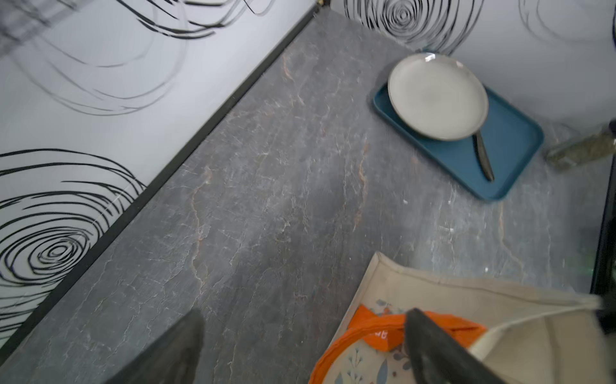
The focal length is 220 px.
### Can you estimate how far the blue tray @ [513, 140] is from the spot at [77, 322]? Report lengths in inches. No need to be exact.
roughly 33 in

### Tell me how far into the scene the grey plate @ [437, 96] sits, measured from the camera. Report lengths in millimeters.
roughly 457 mm

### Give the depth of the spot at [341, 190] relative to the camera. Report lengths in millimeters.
roughly 399 mm

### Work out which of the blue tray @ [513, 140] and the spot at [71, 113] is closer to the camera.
the spot at [71, 113]

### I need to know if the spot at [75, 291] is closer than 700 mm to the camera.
yes

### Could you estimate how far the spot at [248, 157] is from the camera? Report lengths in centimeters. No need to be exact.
roughly 41 cm

